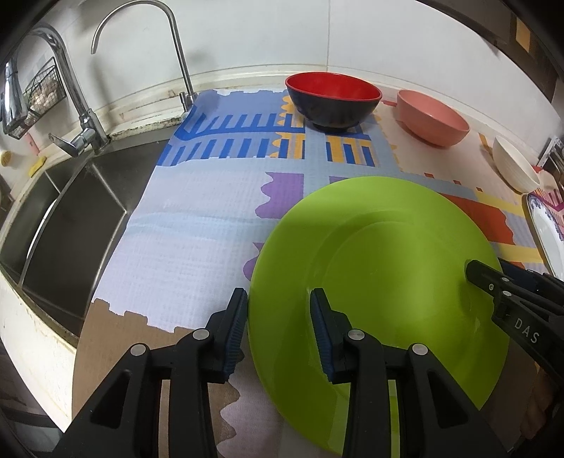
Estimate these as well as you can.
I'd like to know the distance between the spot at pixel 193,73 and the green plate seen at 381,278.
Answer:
17.1 in.
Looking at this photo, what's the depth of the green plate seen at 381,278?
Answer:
5.3 in.
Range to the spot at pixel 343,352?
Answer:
2.9 in.
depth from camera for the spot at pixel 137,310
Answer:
5.3 in.
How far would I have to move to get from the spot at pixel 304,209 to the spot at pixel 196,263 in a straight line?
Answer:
3.5 in.
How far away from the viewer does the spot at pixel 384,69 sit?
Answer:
10.0 in.
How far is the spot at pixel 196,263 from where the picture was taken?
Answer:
6.0 in.
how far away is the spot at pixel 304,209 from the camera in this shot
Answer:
5.9 in.
